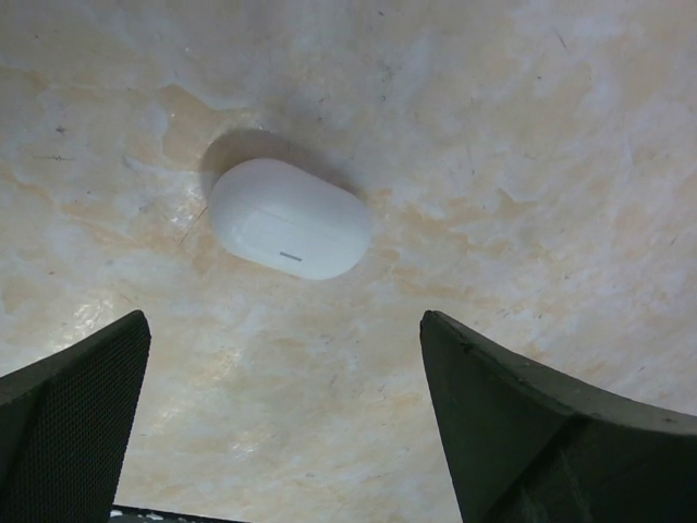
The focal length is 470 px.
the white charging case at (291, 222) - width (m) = 0.04
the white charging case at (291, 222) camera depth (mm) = 166
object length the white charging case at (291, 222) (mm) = 64
